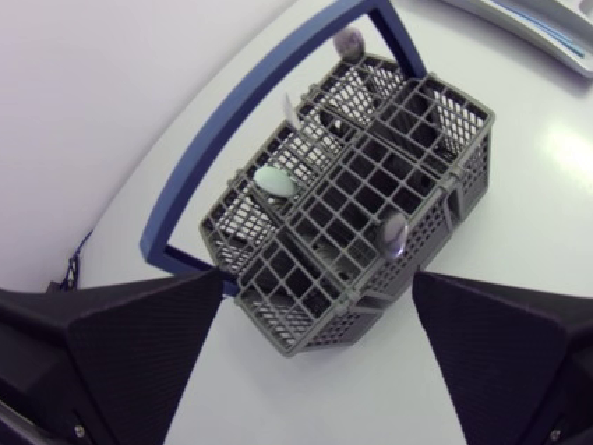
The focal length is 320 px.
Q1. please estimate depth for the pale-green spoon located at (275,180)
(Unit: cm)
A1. 22.0 centimeters

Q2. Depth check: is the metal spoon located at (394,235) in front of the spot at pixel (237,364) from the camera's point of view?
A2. yes

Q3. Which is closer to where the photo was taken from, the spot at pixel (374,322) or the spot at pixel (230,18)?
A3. the spot at pixel (374,322)

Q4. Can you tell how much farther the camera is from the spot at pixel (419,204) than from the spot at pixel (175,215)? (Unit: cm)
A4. 2.4 centimeters

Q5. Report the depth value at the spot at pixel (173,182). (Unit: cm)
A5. 15.6 centimeters

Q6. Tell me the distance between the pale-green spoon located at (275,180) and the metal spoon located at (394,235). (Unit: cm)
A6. 9.5 centimeters

